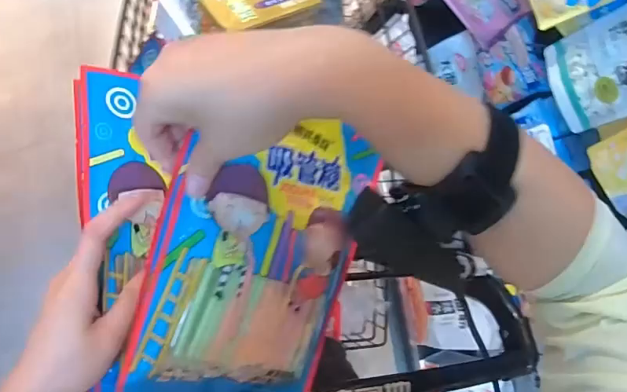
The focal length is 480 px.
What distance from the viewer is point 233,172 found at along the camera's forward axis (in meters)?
0.31

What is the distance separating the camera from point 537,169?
0.22 metres

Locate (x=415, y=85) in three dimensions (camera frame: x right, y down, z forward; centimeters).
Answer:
(4.8, -5.1, 21.7)

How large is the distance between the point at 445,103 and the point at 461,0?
0.96m

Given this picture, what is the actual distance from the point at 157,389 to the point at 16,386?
0.319ft

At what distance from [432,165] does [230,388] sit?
0.22m

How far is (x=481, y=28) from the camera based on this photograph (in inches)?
42.64

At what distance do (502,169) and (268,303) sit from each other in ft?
0.62

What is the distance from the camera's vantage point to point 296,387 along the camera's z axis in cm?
37.6

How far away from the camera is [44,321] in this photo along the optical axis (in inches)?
10.63

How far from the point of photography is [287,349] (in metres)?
0.36

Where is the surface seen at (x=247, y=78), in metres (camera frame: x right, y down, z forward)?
(-0.029, -0.054, 0.214)

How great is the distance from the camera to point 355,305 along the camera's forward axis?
82.9 cm

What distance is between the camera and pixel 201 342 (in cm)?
31.0

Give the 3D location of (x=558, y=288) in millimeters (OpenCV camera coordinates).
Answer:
(139, 49, 242)

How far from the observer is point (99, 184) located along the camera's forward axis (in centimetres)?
32.0
